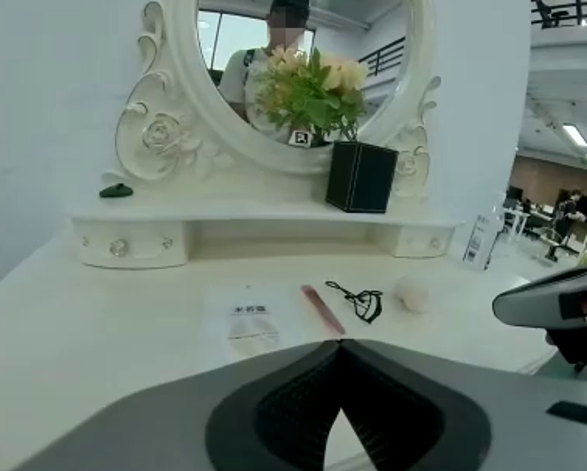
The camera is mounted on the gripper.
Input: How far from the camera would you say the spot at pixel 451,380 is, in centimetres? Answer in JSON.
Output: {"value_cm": 5.6}
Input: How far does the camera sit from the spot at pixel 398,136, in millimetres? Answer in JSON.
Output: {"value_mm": 458}
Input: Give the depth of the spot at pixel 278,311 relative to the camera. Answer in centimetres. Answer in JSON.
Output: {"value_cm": 27.7}
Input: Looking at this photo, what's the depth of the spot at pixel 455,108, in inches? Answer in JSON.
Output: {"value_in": 18.8}
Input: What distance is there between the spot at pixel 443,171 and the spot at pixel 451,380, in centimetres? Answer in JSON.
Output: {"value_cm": 63.4}
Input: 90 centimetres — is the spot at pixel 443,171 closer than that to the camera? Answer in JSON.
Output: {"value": true}
